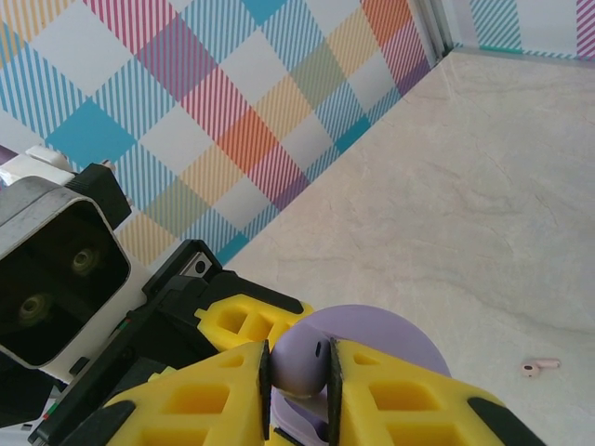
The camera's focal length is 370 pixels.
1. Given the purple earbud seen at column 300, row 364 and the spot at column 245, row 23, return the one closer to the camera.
purple earbud seen at column 300, row 364
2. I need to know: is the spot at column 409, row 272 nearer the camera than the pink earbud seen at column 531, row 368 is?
No.
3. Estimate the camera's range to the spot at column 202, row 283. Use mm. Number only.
146
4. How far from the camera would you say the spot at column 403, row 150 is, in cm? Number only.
60.2
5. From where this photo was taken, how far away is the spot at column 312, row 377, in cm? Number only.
8.1
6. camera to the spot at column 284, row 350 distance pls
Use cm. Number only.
8.2
